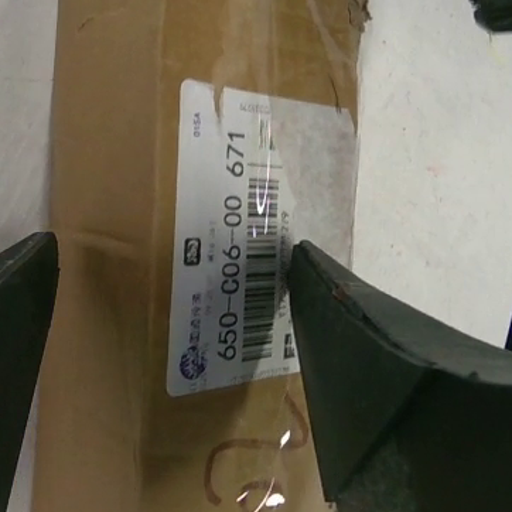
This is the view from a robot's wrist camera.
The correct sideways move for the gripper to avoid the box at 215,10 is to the left.
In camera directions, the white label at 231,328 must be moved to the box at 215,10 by 0.4 centimetres to the left, 8.1 centimetres up and 0.5 centimetres back.
